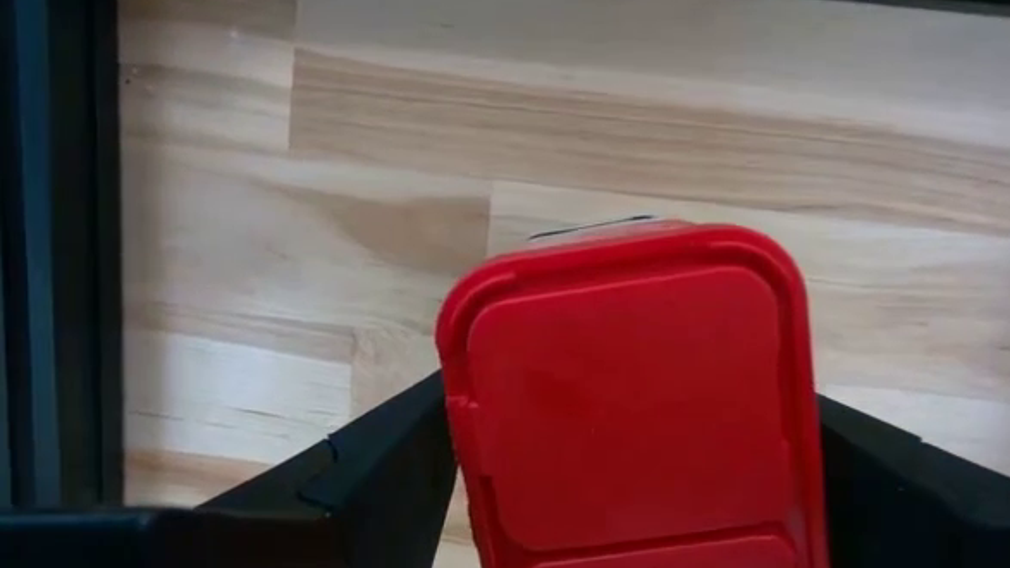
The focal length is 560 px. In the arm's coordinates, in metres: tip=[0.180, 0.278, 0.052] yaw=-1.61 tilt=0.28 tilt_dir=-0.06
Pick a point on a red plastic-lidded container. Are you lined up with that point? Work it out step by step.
Red plastic-lidded container: at (625, 336)
Going straight down, the gripper lands at: (606, 393)
Offset right in the picture ≈ -0.002 m
Offset up in the picture ≈ 0.017 m
Picture right, in the arm's axes = (cos(yaw), sin(yaw)) = (cos(-1.61), sin(-1.61)) = (-0.039, -0.999)
Picture up, in the arm's axes = (-sin(yaw), cos(yaw)) = (0.999, -0.039)
Move = offset right · picture right + offset up · picture up = -0.002 · (-0.039, -0.999) + 0.017 · (0.999, -0.039) = (0.017, 0.001) m
New position = tip + move = (0.180, 0.278) + (0.017, 0.001) = (0.197, 0.279) m
Length of the move = √(0.017² + 0.001²) = 0.017 m
Lined up (within 0.02 m)? 0.017 < 0.02, so yes
